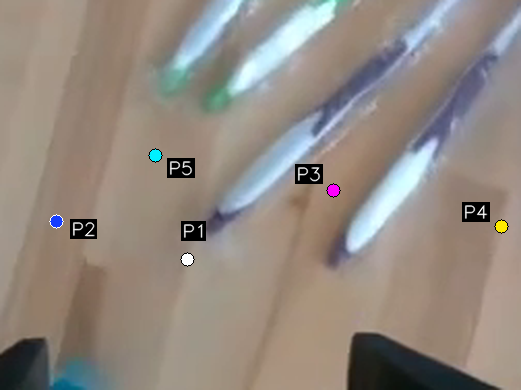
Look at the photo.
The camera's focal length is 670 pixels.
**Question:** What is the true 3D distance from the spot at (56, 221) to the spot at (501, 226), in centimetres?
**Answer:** Roughly 19.8 cm.

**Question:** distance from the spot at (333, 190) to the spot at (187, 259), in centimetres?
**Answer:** Somewhere around 7.1 cm.

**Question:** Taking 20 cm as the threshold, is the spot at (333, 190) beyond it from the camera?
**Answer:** Yes

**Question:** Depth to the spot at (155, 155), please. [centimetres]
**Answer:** Approximately 29.1 cm.

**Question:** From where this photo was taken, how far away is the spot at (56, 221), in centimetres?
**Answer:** It's 28.0 cm away.

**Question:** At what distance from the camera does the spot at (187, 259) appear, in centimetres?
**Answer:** I'd say 29.1 cm.

